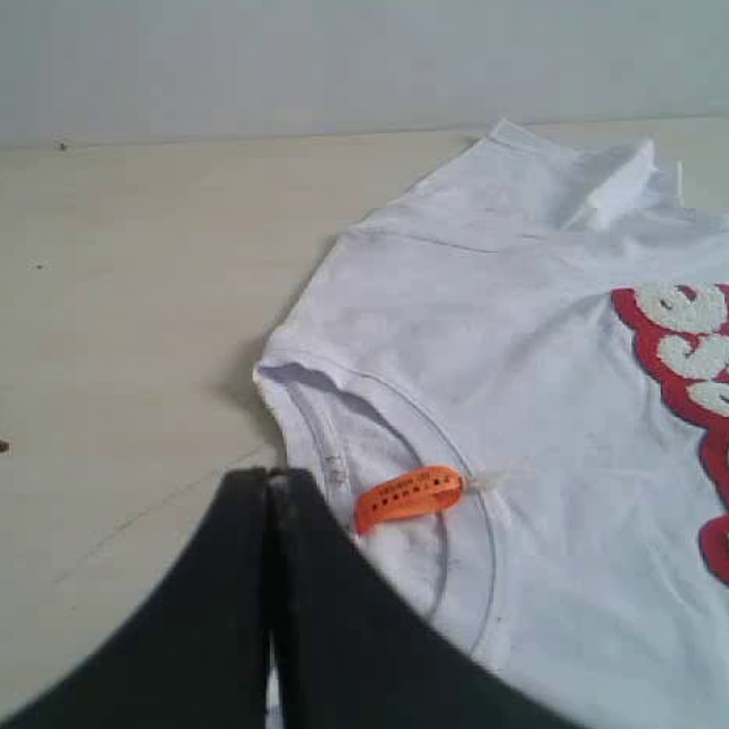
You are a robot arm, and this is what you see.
Prompt: Suppose the T-shirt at (532, 321) and a cup placed at the exact middle of the image trade positions. Which way does the T-shirt at (532, 321) travel, left or right?
Response: left

Prompt: In a 1x2 grid whose cells are indexed by decreasing x, which cell contains the T-shirt at (532, 321), column 1 or column 0?
Response: column 0

